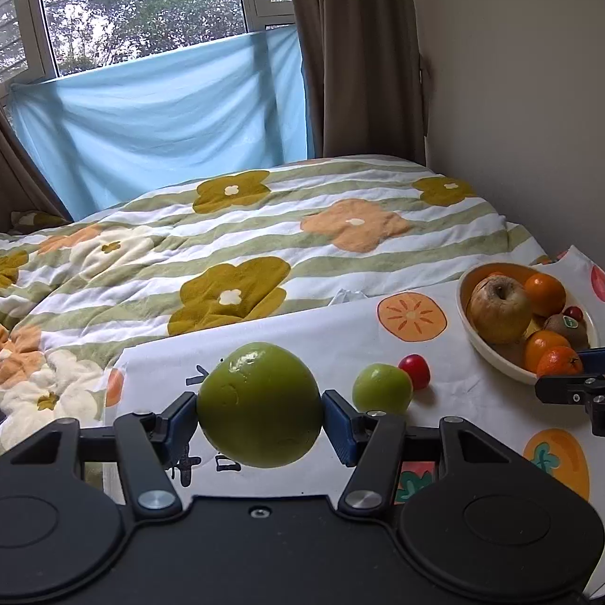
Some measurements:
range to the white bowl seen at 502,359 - 0.28 meters
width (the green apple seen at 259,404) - 0.05 meters
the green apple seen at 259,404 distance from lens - 0.13 meters
